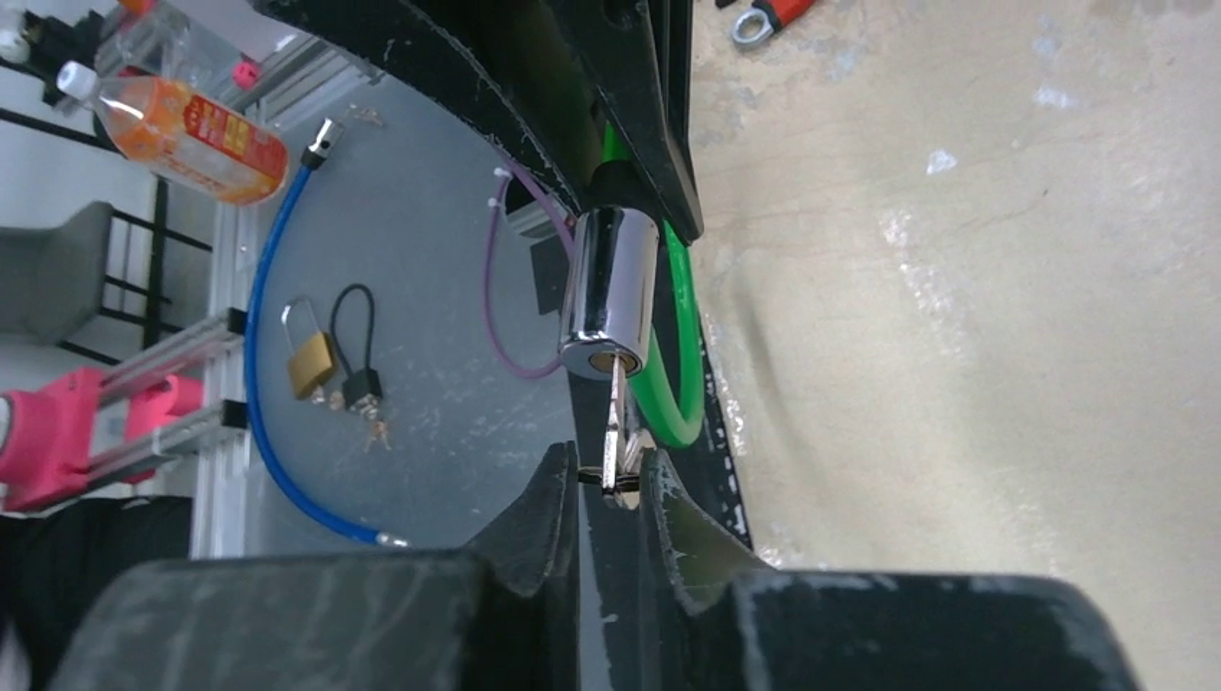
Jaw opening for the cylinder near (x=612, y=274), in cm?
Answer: 2.1 centimeters
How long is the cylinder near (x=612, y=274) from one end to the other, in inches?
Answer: 1.7 inches
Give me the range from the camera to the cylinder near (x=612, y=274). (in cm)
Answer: 14.6 centimeters
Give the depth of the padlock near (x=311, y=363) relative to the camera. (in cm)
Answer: 61.3 centimeters
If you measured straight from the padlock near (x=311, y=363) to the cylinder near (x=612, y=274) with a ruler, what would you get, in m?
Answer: 0.558 meters
